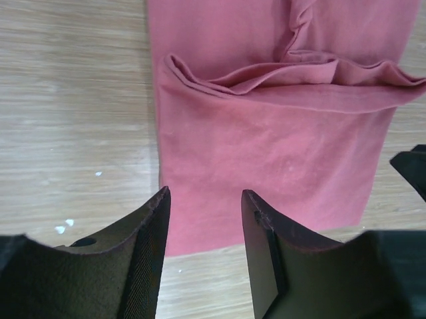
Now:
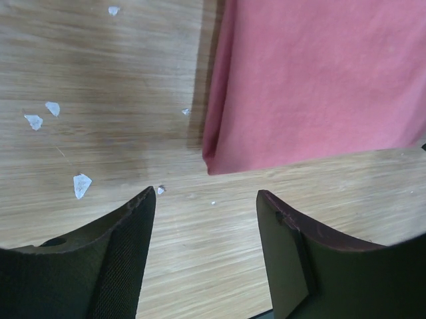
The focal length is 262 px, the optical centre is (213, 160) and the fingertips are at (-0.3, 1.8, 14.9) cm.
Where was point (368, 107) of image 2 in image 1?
[283, 207]
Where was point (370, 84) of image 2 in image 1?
[280, 191]
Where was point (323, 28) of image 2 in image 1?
[229, 166]
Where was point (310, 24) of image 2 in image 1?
[218, 165]
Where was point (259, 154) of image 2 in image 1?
[195, 244]
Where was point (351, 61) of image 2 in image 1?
[258, 180]
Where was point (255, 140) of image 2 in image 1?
[189, 236]
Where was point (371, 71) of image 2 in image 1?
[278, 183]
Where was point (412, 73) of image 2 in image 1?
[319, 180]
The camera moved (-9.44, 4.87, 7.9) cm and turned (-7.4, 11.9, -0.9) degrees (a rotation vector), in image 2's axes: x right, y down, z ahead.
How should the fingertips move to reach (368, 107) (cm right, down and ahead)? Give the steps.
Match in image 1: (283, 207)
Lens distortion: small
Corrected for the turn = (283, 207) rotated by (7.4, -11.9, 0.9) degrees = (226, 172)
Disparity in x = 226 - 368 = -142 px
Pixels from centre = 226 - 213 = 13 px
Depth = (focal length × move right - pixels from centre × move ahead) / disparity = (262 × (-9.44) - 13 × 7.9) / (-142) = (-2473.28 - 102.7) / (-142) = -2575.98 / (-142) = 18.1 cm
Right of the camera = (x - centre x) × depth / focal length = (368 - 213) × 18.1 / 262 = 10.7 cm
Down from the camera = (y - centre y) × depth / focal length = (107 - 160) × 18.1 / 262 = -3.7 cm
Offset = (right, down, depth) - fingertips = (10.7, -3.7, 18.1) - (-0.3, 1.8, 14.9) = (11.0, -5.5, 3.2) cm
Between the fingers? no
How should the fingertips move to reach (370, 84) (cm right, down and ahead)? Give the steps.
Match in image 1: (280, 191)
Lens distortion: small
Corrected for the turn = (280, 191) rotated by (7.4, -11.9, 0.9) degrees = (224, 157)
Disparity in x = 224 - 370 = -146 px
Pixels from centre = 224 - 213 = 11 px
Depth = (focal length × move right - pixels from centre × move ahead) / disparity = (262 × (-9.44) - 11 × 7.9) / (-146) = (-2473.28 - 86.9) / (-146) = -2560.18 / (-146) = 17.5 cm
Right of the camera ≈ 10.6 cm
Down from the camera ≈ -5.2 cm
Offset = (right, down, depth) - fingertips = (10.6, -5.2, 17.5) - (-0.3, 1.8, 14.9) = (10.9, -7.0, 2.6) cm
Between the fingers? no
